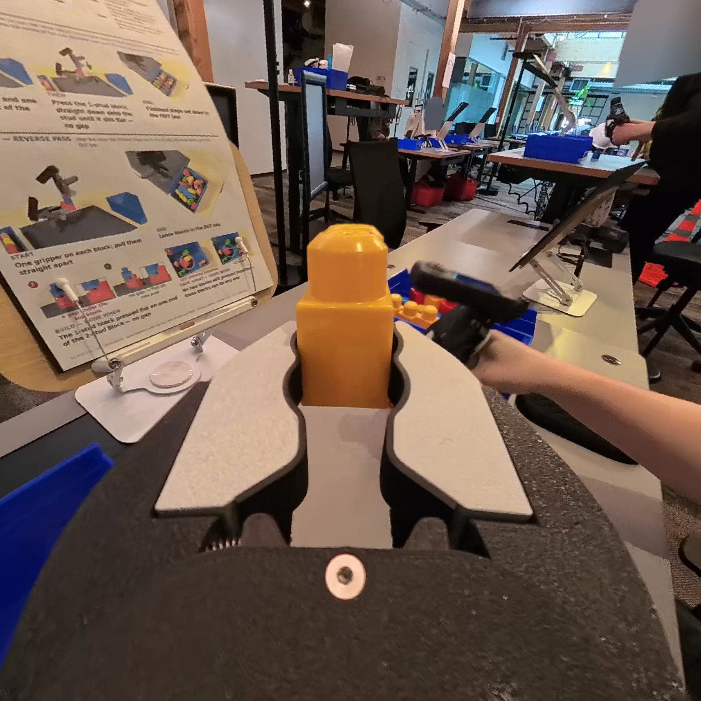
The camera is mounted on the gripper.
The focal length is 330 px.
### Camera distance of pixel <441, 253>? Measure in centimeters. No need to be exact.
122 cm

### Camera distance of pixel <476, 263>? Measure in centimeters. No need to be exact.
117 cm

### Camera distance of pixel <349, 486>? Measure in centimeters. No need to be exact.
41 cm

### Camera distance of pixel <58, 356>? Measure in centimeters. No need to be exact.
32 cm

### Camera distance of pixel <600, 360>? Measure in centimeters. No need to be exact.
69 cm

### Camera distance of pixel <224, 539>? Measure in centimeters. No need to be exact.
6 cm

